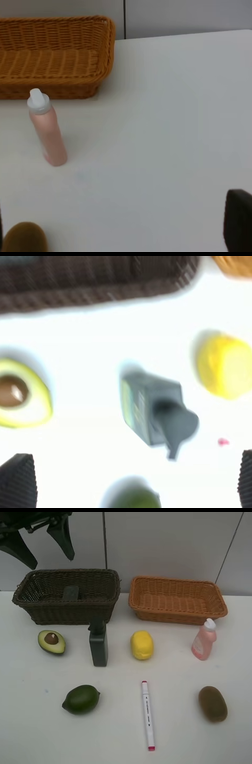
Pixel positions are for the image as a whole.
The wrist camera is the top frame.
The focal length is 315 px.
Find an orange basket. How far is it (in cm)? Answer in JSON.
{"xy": [107, 47], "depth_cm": 55.7}
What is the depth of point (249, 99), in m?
0.518
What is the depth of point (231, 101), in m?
0.520
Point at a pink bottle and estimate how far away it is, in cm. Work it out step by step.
Location: (48, 128)
Edges: (36, 131), (57, 123)
Span in the image = √((57 − 36)² + (131 − 123)²) = 22 px
Physical span ≈ 2.9 cm
Depth = focal length × physical span ÷ span in the image = 315 × 2.9 ÷ 22 = 41.5 cm
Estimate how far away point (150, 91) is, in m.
0.554
